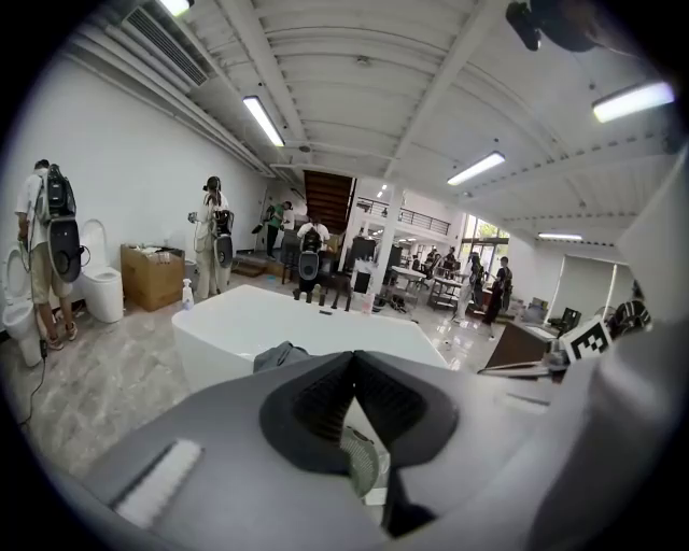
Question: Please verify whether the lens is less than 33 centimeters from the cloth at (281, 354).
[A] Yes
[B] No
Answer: [B]

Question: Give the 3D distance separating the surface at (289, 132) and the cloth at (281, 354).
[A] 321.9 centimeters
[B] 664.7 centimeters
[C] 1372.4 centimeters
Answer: [A]

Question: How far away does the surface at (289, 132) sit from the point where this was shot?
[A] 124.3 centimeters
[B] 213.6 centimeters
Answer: [B]

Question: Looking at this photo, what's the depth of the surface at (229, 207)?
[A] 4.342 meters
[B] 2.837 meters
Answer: [B]

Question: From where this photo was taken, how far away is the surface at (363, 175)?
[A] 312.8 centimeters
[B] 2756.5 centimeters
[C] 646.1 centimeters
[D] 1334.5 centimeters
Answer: [A]

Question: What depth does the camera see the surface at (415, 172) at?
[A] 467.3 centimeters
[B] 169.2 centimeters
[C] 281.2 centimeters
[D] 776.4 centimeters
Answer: [C]

